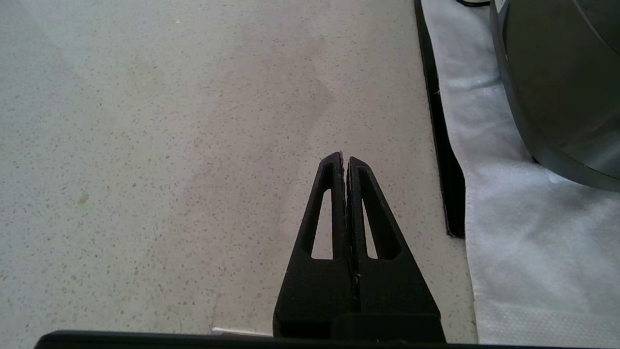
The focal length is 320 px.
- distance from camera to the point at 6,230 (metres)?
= 0.314
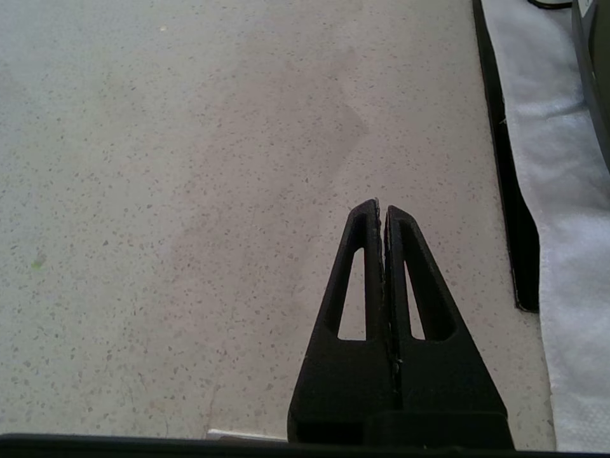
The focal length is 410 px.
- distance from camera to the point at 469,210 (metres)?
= 0.353
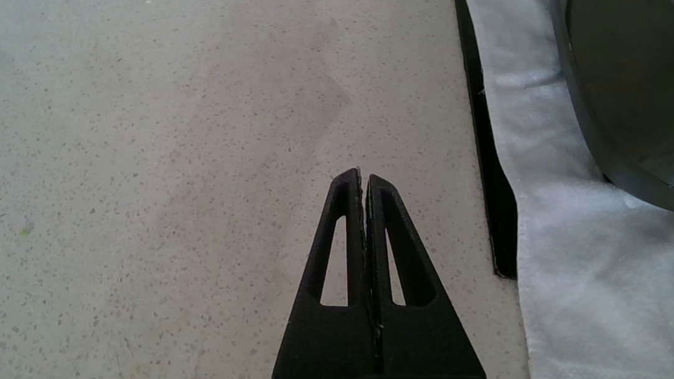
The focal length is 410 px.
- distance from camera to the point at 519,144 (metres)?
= 0.375
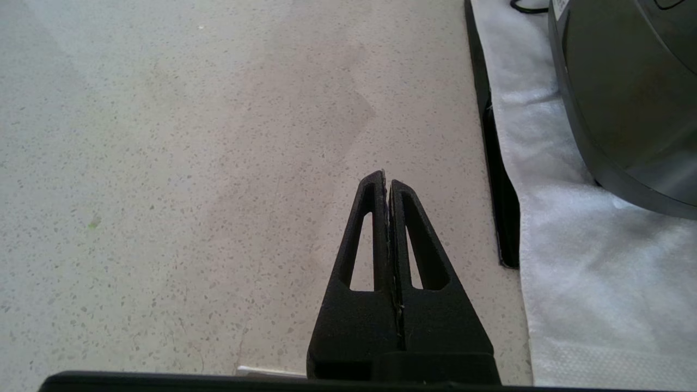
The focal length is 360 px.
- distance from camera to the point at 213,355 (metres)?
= 0.276
